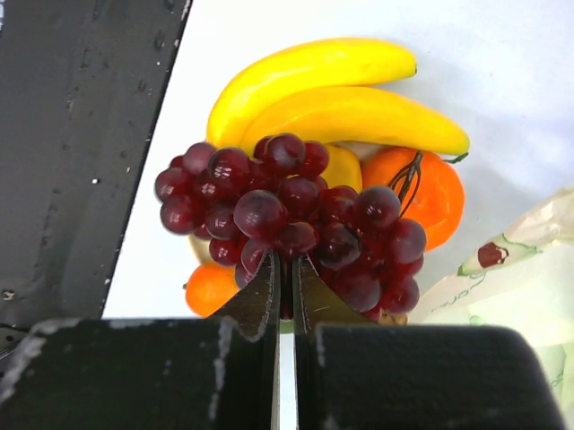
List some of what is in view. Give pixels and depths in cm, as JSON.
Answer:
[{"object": "dark purple grapes", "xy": [278, 206], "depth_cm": 14.4}, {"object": "plastic bag", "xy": [510, 296], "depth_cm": 34.8}]

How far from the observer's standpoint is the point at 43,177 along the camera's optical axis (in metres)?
0.28

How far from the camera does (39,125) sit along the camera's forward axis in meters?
0.27

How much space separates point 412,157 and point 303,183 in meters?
0.12

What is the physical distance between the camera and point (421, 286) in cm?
33.9

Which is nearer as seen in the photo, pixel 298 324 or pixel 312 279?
pixel 298 324

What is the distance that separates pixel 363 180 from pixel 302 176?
0.352 feet

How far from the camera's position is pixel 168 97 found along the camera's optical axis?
0.917ft

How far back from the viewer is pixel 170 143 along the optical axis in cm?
28.9

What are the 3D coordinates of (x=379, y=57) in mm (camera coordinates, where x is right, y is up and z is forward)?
(59, 101, 225)

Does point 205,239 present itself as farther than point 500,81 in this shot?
No

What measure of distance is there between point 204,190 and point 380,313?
99 mm

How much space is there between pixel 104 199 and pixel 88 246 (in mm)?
46

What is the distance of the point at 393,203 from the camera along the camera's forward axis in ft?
0.51

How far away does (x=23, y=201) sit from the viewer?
0.29 m

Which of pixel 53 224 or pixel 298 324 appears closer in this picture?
pixel 298 324

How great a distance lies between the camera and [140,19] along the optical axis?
262mm

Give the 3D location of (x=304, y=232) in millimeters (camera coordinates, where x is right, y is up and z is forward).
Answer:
(7, -7, 143)
